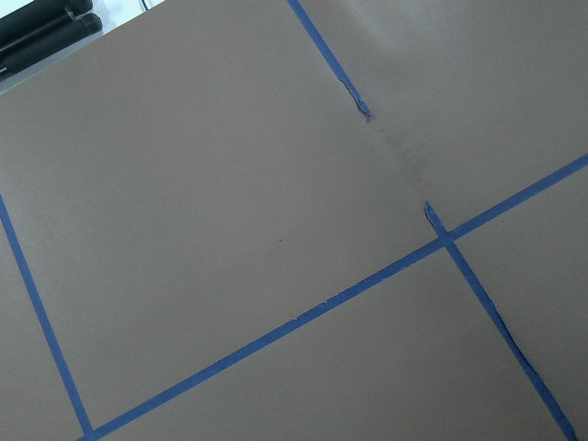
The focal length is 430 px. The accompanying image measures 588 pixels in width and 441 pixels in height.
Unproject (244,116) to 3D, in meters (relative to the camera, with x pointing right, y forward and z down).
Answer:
(-0.055, 0.471, -0.118)

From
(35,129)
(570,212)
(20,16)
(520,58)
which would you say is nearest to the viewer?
(570,212)

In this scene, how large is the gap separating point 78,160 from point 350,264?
326 millimetres

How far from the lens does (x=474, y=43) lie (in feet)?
1.493

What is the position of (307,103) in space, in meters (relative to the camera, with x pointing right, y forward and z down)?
(0.014, 0.465, -0.130)

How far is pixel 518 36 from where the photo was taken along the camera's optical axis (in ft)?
1.479

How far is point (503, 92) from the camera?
442 mm

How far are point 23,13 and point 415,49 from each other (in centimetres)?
53.2

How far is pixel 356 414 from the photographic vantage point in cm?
40.1

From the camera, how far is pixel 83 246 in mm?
464

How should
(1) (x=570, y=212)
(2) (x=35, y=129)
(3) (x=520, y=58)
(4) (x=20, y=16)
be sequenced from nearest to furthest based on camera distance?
(1) (x=570, y=212)
(3) (x=520, y=58)
(2) (x=35, y=129)
(4) (x=20, y=16)

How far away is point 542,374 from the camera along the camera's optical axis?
0.389 metres

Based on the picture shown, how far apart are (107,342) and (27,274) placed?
0.122 metres

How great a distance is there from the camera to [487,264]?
0.413 m

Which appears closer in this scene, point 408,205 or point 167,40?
point 408,205

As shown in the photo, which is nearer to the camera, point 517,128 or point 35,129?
point 517,128

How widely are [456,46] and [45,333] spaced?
1.747ft

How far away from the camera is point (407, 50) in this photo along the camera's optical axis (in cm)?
46.2

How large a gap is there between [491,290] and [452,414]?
12.0cm

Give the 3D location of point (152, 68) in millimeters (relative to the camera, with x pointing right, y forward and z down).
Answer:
(-164, 495, -179)

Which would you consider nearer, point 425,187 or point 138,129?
point 425,187

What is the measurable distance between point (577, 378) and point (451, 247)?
0.521 feet

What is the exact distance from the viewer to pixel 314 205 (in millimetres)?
443
